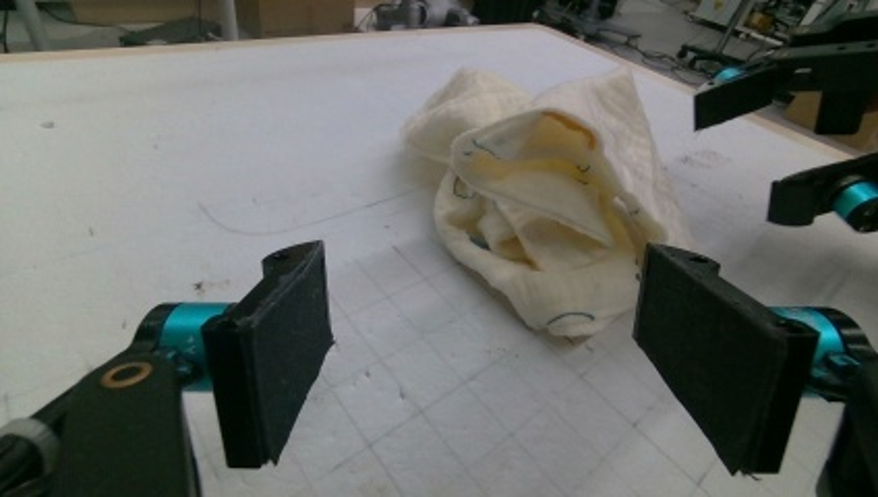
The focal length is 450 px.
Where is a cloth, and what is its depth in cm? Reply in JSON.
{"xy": [555, 201], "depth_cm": 17.7}
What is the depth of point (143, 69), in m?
0.31
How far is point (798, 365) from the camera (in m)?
0.06
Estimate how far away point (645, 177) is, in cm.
18.5
